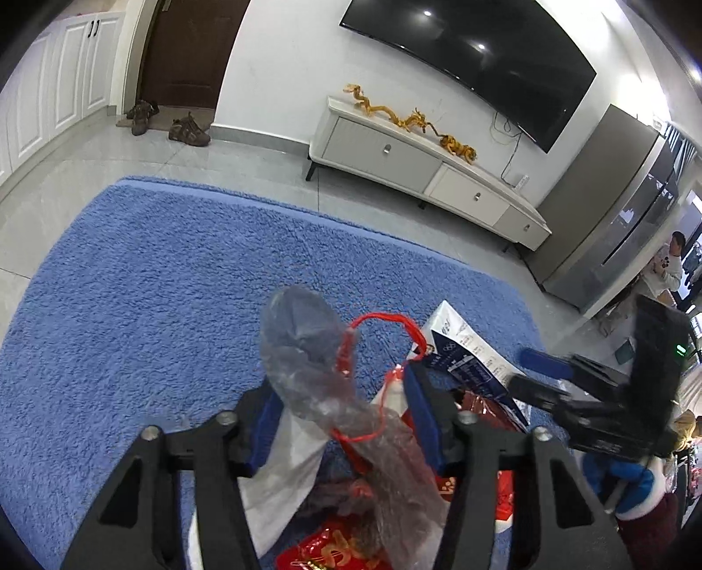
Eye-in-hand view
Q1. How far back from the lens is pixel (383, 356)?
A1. roughly 20.2 cm

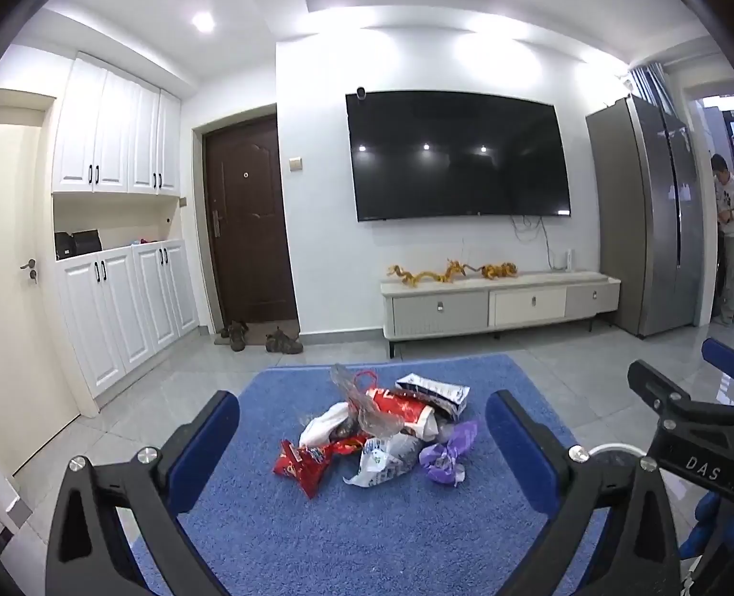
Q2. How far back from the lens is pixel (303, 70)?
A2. roughly 157.8 cm

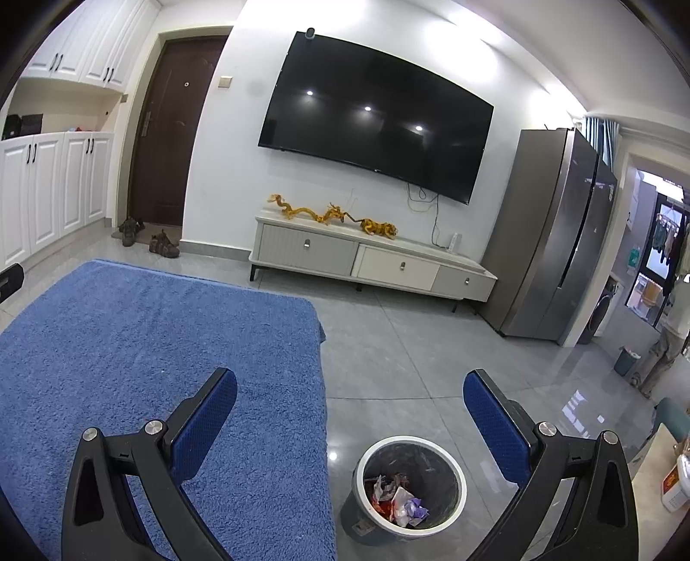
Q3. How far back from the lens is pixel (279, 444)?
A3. roughly 25.0 cm

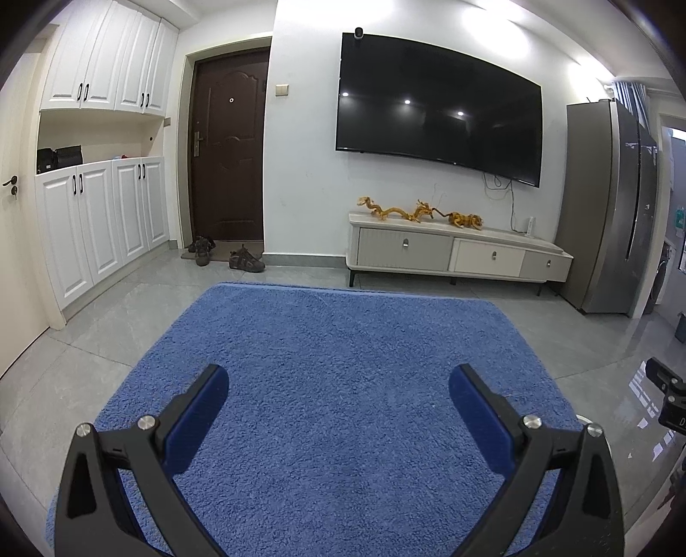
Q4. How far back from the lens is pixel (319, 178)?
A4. roughly 159.9 cm

